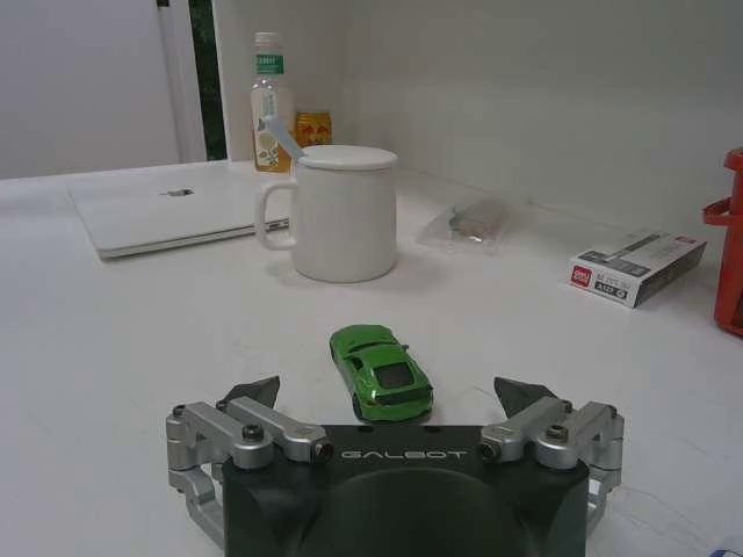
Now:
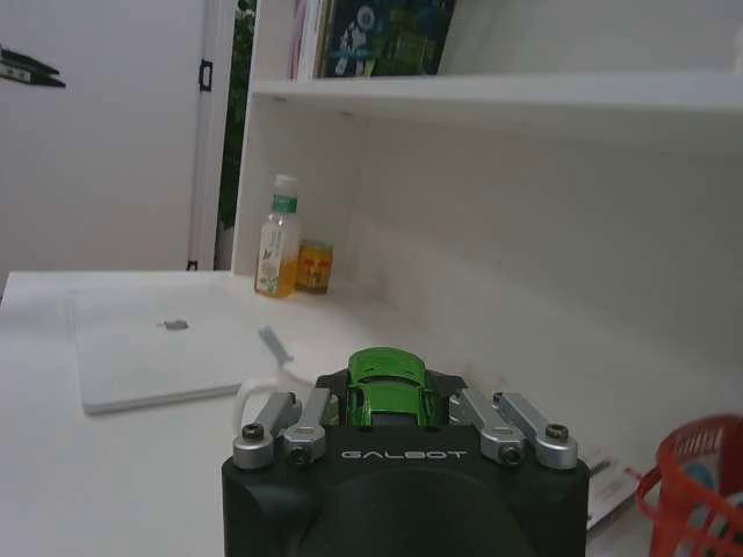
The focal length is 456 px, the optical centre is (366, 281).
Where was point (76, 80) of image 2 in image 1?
out of view
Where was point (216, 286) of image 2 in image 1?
[214, 169]
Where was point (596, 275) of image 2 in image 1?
[624, 59]
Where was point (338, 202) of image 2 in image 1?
[327, 65]
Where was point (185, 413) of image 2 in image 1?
[204, 251]
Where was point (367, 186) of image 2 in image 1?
[356, 40]
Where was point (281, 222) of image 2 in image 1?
[270, 86]
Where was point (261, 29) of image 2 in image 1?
out of view
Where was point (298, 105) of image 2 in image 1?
out of view
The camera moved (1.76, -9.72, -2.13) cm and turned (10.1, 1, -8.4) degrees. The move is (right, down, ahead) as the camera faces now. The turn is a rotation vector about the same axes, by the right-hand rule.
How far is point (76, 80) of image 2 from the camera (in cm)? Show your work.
In image 1: out of view, so can't triangulate
Depth by eye ~ 164.0 cm
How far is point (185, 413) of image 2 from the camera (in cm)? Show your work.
In image 1: (204, 251)
Lens distortion: small
Without the rotation = (204, 251) rotated by (-10.1, -1, 8.4) degrees = (195, 307)
Parallax in y = 307 - 413 = -106 px
Pixels from centre = 307 - 281 = 26 px
Depth = (focal length * move down - pixels from centre * move ahead) / parallax = (456 * (-9.72) - 26 * (-2.13)) / (-106) = (-4432.32 - (-55.38)) / (-106) = -4376.94 / (-106) = 41.3 cm
